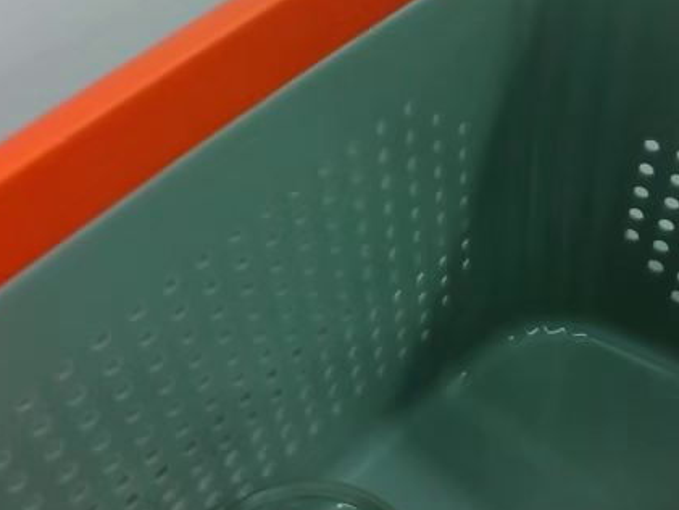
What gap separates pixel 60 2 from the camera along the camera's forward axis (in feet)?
0.739

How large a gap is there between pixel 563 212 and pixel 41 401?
182mm

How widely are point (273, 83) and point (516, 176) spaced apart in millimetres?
120

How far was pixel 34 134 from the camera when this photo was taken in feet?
0.609

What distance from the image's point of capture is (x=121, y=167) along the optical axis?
19.8 cm

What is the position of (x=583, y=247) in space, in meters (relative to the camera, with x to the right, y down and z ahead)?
(0.083, -0.002, 0.334)

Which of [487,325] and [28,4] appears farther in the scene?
[487,325]

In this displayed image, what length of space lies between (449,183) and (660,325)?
0.347 ft

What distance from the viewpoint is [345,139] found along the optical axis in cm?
24.6

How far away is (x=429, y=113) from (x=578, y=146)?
6.1 centimetres

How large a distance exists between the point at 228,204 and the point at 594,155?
132 mm

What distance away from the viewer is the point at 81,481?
0.787 feet

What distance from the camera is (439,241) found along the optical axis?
1.010ft

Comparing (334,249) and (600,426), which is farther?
(600,426)

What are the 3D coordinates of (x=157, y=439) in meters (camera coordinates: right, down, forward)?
(-0.046, 0.047, 0.254)

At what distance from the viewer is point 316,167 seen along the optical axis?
243 mm

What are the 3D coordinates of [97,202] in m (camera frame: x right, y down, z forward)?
(-0.048, -0.011, 0.198)

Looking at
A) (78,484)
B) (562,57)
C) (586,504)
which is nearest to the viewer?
(78,484)

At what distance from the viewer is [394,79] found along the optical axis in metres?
0.247

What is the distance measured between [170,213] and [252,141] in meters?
0.025

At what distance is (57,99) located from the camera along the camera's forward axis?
23.8cm

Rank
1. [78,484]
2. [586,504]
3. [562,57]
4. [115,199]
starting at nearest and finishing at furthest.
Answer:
[115,199], [78,484], [562,57], [586,504]

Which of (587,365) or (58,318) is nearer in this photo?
(58,318)
